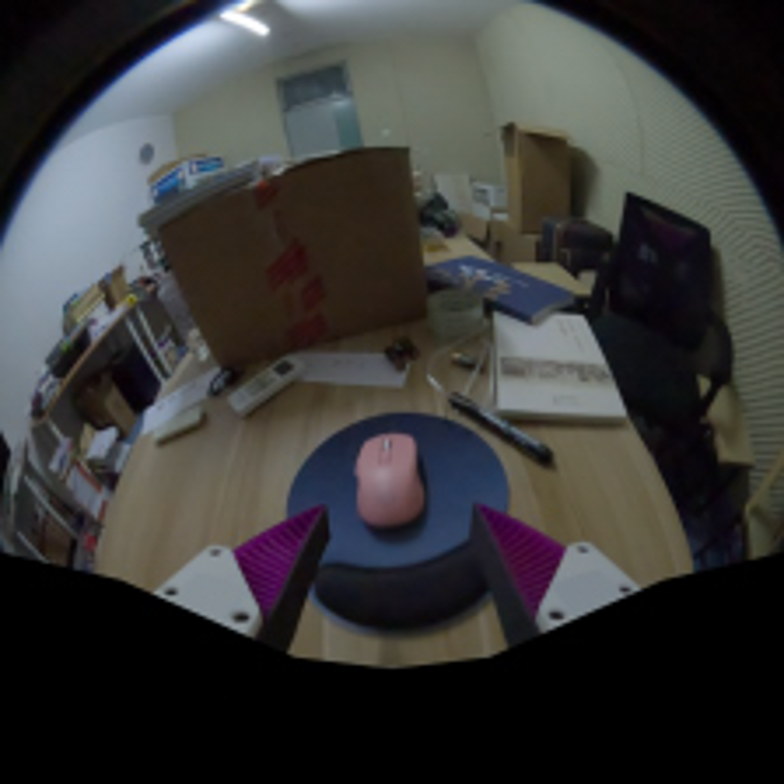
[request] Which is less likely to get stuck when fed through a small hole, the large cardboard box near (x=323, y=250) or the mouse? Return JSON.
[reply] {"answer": "the mouse"}
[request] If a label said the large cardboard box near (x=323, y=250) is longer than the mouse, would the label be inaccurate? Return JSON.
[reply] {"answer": "no"}
